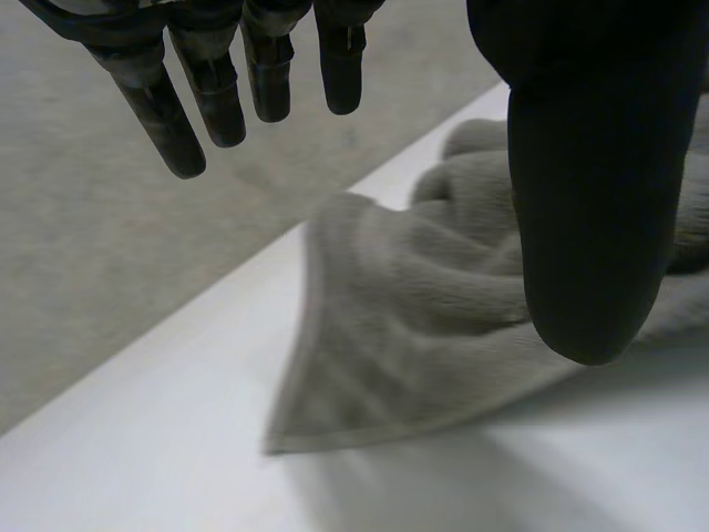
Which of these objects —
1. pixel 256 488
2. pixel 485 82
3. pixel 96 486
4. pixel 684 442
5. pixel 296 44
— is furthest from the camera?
pixel 485 82

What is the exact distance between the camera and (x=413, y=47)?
773 mm

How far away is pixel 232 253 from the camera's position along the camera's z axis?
0.681 metres

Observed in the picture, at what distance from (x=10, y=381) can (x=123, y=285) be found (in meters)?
0.185

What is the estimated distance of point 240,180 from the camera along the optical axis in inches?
26.41

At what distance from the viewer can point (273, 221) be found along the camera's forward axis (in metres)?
0.703

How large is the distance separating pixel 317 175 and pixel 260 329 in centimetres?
37.0

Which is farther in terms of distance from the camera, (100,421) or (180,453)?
(100,421)

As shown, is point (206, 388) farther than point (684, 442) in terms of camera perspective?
Yes

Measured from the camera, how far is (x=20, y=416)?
1.910ft

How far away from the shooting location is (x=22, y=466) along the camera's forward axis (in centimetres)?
44.9

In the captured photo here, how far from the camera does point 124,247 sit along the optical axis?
611mm

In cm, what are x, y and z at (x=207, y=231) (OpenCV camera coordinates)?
(-22.4, -5.9, 65.9)

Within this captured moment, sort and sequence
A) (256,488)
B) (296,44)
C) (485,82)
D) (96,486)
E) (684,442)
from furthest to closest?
1. (485,82)
2. (296,44)
3. (96,486)
4. (256,488)
5. (684,442)

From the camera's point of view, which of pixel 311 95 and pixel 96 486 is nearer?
pixel 96 486

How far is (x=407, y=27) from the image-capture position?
0.762 meters

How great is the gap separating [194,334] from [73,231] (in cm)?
23.7

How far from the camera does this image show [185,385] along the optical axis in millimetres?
406

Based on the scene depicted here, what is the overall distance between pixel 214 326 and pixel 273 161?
305 millimetres

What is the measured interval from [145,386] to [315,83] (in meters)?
0.514

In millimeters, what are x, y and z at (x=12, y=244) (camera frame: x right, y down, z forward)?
(-440, -32, 552)

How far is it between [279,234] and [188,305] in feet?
0.587

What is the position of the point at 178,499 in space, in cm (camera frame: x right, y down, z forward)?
(-11.0, 14.4, 27.0)
